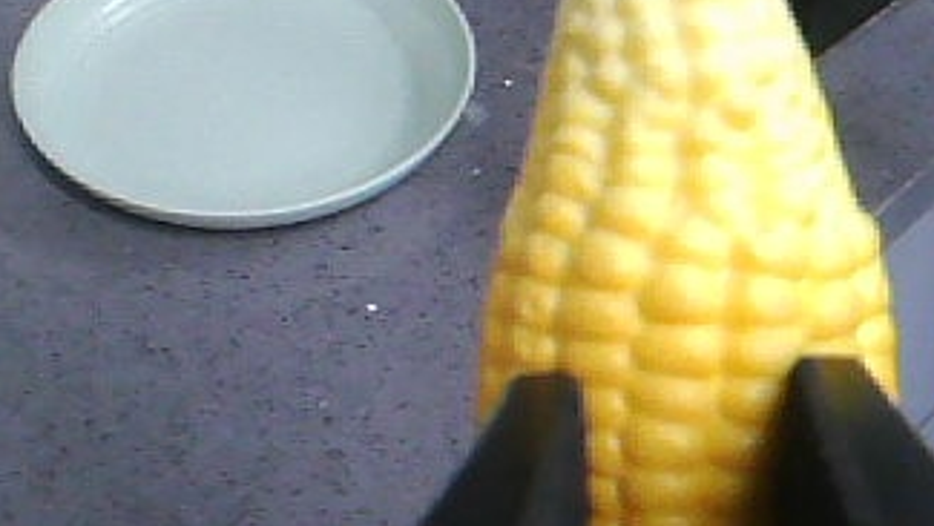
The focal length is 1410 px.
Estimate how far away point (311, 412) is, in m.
0.528
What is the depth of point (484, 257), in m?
0.592
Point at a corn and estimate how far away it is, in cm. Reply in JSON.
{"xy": [688, 237], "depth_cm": 11.2}
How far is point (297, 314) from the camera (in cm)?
55.9
